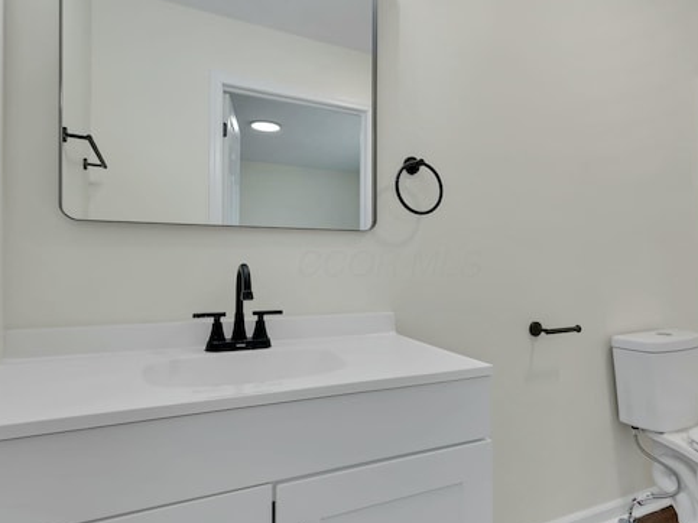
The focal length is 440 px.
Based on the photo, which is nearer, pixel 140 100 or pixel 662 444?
pixel 140 100

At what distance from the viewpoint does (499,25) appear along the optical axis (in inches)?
60.8

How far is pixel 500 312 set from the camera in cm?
153

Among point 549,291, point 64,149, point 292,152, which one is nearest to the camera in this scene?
point 64,149

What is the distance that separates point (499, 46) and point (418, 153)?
0.53 metres

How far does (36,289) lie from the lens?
111cm

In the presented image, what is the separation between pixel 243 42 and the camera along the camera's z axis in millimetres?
1281

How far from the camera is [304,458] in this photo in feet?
2.61

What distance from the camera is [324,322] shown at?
1312 millimetres

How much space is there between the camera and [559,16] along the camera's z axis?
1650 mm

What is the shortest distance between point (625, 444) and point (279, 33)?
2.04 m

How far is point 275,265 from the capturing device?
1.29 metres

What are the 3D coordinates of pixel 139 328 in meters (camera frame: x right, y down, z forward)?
(-0.52, 0.17, 1.16)

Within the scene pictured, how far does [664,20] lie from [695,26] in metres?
0.24

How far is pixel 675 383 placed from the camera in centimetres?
159

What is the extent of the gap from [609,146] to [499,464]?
133 centimetres

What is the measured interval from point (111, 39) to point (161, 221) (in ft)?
1.54

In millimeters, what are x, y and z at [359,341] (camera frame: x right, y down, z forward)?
(34, 231, 1275)

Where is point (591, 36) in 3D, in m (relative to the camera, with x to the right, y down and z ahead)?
(0.99, -0.91, 1.70)

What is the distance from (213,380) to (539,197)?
128cm

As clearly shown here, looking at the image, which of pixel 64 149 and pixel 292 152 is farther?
pixel 292 152

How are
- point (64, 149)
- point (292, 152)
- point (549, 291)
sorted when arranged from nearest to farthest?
point (64, 149)
point (292, 152)
point (549, 291)

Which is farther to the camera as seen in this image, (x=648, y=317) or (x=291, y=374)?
(x=648, y=317)
